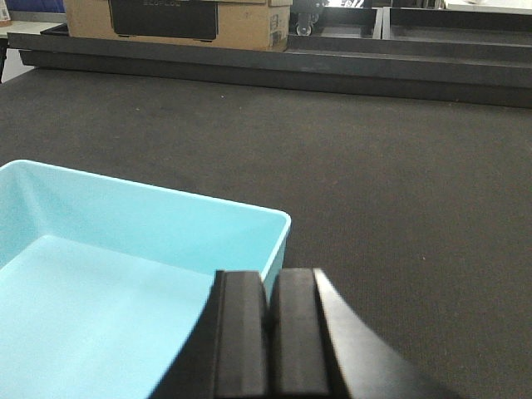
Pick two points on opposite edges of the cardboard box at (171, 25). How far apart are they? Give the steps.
Physical span ≈ 53.5 cm
Edges: (69, 25), (288, 25)
Span in the image = 288 − 69 = 219 px
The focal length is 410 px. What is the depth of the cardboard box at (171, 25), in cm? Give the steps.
Distance = focal length × physical span ÷ span in the image = 410 × 53.5 ÷ 219 = 100.2 cm
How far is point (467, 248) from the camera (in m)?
0.495
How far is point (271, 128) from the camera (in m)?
0.773
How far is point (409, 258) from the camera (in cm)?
48.0
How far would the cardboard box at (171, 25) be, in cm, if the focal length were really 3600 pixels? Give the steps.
Distance = focal length × physical span ÷ span in the image = 3600 × 53.5 ÷ 219 = 879.5 cm
